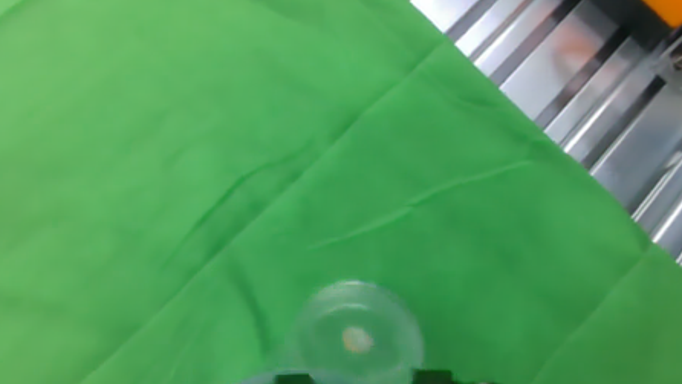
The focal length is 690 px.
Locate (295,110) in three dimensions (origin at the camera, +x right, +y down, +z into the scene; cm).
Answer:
(-2.6, -4.8, 40.7)

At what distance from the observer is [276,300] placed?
0.381 m

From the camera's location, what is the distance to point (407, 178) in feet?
1.341

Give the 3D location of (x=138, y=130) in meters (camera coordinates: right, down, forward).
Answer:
(-0.112, -0.034, 0.390)

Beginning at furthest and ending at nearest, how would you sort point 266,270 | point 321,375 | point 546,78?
point 546,78
point 266,270
point 321,375

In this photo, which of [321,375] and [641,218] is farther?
[641,218]

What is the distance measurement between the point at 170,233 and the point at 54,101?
0.314ft

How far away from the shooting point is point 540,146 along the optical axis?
42.6 centimetres

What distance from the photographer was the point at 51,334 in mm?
359

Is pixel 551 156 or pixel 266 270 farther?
pixel 551 156

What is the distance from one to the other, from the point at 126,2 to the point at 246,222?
14.5 centimetres

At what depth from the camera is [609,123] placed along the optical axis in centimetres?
44.4

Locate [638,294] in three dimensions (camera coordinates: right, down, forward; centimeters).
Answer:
(18.0, 6.2, 41.2)

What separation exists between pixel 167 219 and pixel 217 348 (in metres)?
0.075

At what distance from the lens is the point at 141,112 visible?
0.392m

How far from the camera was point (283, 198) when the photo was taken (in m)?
0.395

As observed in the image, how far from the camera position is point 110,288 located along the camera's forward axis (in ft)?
1.209

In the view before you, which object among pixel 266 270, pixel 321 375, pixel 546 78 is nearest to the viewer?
pixel 321 375

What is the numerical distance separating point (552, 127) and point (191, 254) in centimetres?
23.6

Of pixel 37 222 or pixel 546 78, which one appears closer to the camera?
pixel 37 222

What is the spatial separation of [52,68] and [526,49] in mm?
286

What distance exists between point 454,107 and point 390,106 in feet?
0.133

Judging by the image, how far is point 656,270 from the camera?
16.43 inches
